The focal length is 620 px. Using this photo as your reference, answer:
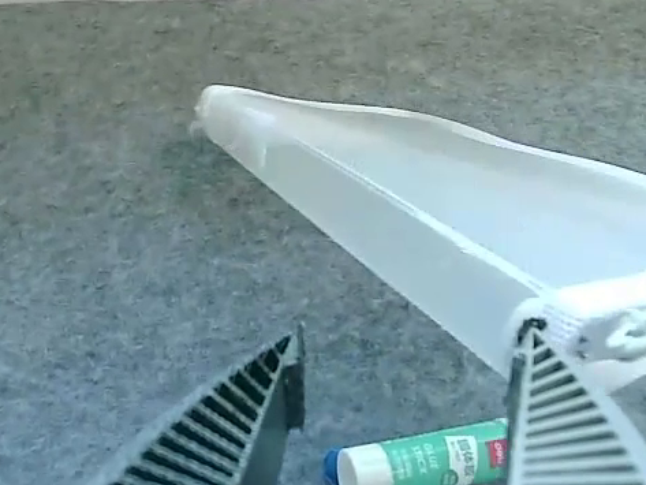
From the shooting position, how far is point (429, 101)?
1.222 feet

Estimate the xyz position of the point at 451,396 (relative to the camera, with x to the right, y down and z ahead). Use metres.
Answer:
(0.051, 0.061, 0.244)

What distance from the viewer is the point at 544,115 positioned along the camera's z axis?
0.365 meters

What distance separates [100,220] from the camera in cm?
30.7

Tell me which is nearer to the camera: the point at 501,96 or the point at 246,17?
the point at 501,96

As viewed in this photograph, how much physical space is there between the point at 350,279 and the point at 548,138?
15.3 centimetres

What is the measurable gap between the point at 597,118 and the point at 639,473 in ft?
1.062

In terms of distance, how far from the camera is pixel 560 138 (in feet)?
1.150

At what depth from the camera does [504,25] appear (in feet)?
1.415

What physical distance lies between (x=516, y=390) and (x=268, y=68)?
0.326 metres

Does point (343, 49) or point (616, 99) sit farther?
point (343, 49)

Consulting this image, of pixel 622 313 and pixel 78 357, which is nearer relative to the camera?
pixel 622 313

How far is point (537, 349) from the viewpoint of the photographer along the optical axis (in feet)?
0.376

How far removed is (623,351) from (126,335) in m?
0.202

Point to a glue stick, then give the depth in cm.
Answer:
[424,463], 19.9 cm

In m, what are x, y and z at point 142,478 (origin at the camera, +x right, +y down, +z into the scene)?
(-0.026, 0.034, 0.087)

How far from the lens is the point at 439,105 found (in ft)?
1.215

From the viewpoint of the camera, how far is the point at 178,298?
0.904ft
